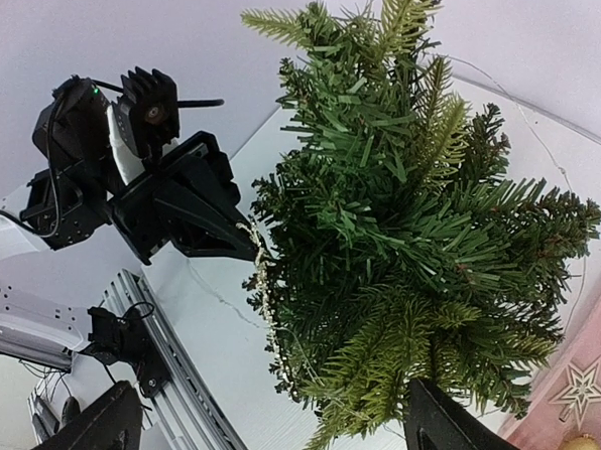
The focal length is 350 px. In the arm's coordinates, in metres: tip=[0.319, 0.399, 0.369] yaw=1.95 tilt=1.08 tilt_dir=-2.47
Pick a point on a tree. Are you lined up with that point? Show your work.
Tree: pixel (416, 264)
Going straight down, the gripper lands at: (416, 401)
Error right in the picture ≈ 0.044 m
Error up in the picture ≈ 0.063 m
Picture right, in the arm's axes = (cos(yaw), sin(yaw)) = (cos(1.95), sin(1.95)) = (-0.370, 0.929)
Picture up, in the arm's axes = (-sin(yaw), cos(yaw)) = (-0.929, -0.370)
Move = error right × picture right + error up × picture up = 0.044 × (-0.370, 0.929) + 0.063 × (-0.929, -0.370) = (-0.075, 0.018) m
Goal = tip + move = (0.319, 0.399) + (-0.075, 0.018) = (0.244, 0.417) m
Distance to move = √((-0.075)² + 0.018²) = 0.077 m
Lined up (within 0.02 m)? 0.077 ≥ 0.02, so no
